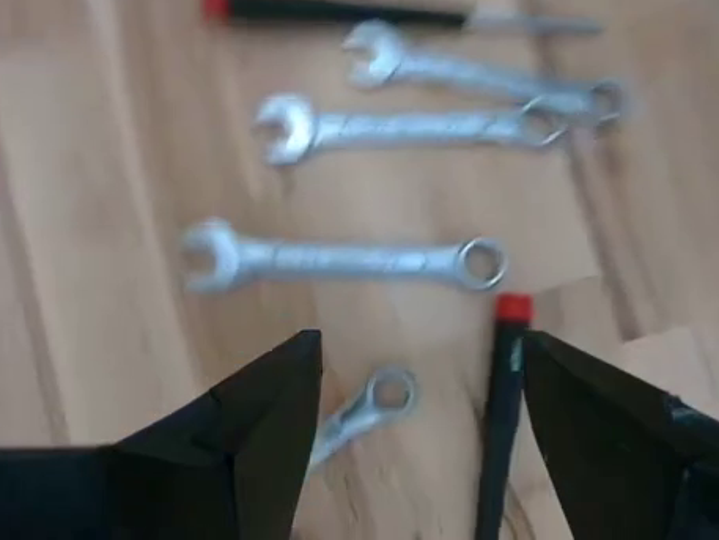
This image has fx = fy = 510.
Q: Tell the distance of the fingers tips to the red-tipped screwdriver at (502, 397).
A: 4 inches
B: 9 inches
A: A
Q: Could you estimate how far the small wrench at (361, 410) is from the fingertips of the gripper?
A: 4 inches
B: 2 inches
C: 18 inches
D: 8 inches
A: A
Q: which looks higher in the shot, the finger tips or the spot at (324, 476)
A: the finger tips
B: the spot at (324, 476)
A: A
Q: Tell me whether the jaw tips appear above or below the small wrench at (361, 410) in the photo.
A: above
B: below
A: A
